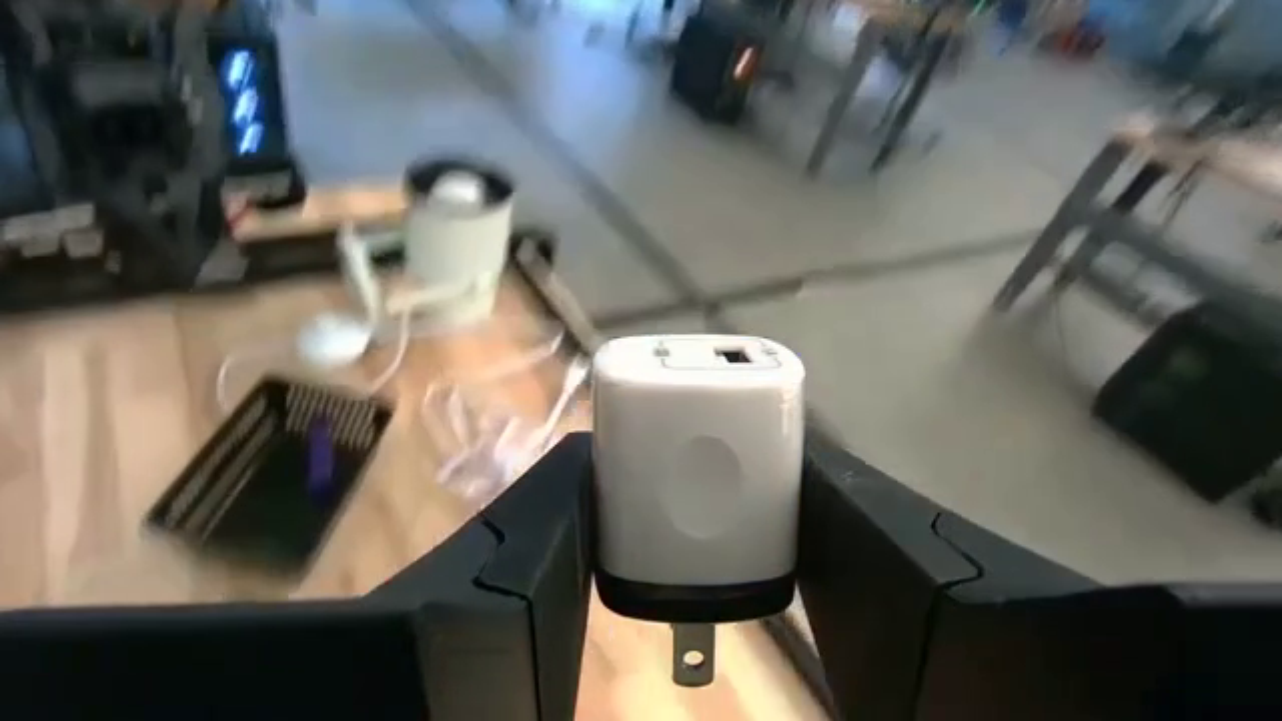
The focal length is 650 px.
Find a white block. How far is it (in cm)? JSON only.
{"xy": [698, 465], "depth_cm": 8.1}
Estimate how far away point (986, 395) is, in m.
2.335
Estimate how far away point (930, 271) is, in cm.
291.6
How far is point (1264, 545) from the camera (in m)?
2.092
